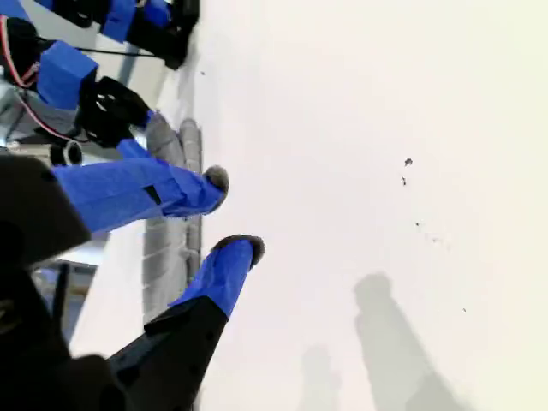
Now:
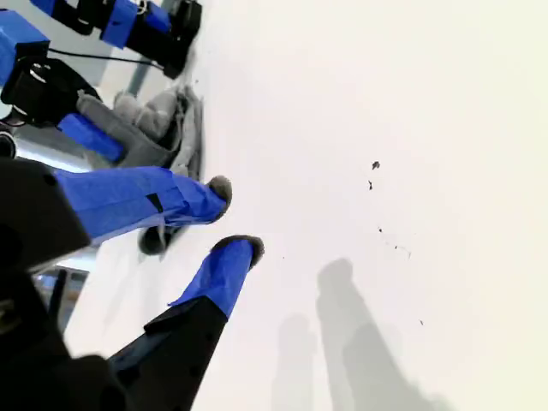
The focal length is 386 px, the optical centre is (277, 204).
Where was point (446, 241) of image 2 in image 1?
[486, 235]
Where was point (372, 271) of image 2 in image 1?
[411, 263]
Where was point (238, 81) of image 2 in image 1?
[248, 76]
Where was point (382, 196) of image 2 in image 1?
[417, 191]
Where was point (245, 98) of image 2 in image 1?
[257, 93]
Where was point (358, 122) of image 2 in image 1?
[386, 119]
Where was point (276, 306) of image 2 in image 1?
[310, 297]
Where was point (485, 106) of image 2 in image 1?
[520, 107]
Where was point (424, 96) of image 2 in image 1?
[455, 95]
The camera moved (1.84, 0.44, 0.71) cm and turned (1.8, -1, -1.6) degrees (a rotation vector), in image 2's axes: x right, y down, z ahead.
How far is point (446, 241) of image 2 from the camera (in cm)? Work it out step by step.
In image 1: (486, 235)
Lens distortion: small
Without the rotation = (486, 235) rotated by (-1.8, 1, 1.6) degrees = (494, 254)
Disparity in x = 494 - 446 = 48 px
Pixels from centre = 494 - 277 = 217 px
Depth = (focal length * move right - pixels from centre * move ahead) / disparity = (386 * 1.84 - 217 * 0.71) / 48 = (710.24 - 154.07) / 48 = 556.17 / 48 = 11.6 cm
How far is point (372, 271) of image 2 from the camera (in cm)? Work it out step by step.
In image 1: (411, 263)
Lens distortion: small
Without the rotation = (411, 263) rotated by (-1.8, 1, 1.6) degrees = (417, 280)
Disparity in x = 417 - 372 = 45 px
Pixels from centre = 417 - 277 = 140 px
Depth = (focal length * move right - pixels from centre * move ahead) / disparity = (386 * 1.84 - 140 * 0.71) / 45 = (710.24 - 99.4) / 45 = 610.84 / 45 = 13.6 cm
